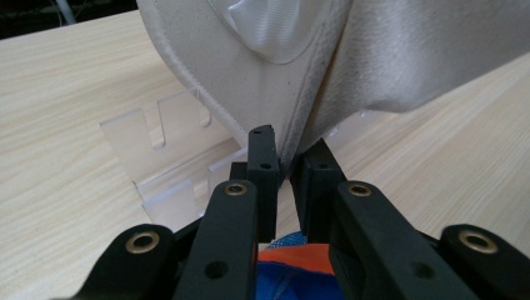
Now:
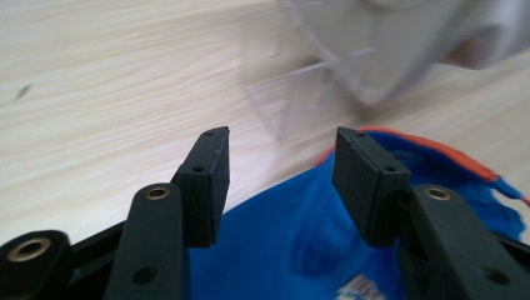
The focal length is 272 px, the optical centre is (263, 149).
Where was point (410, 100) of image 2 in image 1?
hidden
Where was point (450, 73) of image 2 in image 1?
[368, 125]
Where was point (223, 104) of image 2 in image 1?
[109, 211]
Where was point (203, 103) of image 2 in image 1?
[84, 214]
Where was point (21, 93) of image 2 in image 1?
out of view
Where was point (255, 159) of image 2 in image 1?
hidden
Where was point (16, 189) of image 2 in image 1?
out of view
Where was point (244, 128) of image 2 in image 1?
hidden
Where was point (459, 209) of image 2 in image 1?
on the gripper
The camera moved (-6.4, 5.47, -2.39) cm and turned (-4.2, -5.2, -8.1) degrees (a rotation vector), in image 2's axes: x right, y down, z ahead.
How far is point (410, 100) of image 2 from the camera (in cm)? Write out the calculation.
In image 1: hidden, so can't triangulate
Estimated depth ≈ 25.4 cm
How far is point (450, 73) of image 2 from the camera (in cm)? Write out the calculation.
In image 1: (368, 125)
Lens distortion: small
Corrected for the turn = (368, 125) rotated by (4.2, 5.2, 8.1) degrees = (402, 121)
Disparity in x = 402 - 450 = -48 px
Pixels from centre = 402 - 263 = 139 px
Depth = (focal length · move right - pixels from centre · move ahead) / disparity = (272 · (-6.4) - 139 · (-2.39)) / (-48) = (-1740.8 - (-332.21)) / (-48) = -1408.59 / (-48) = 29.3 cm
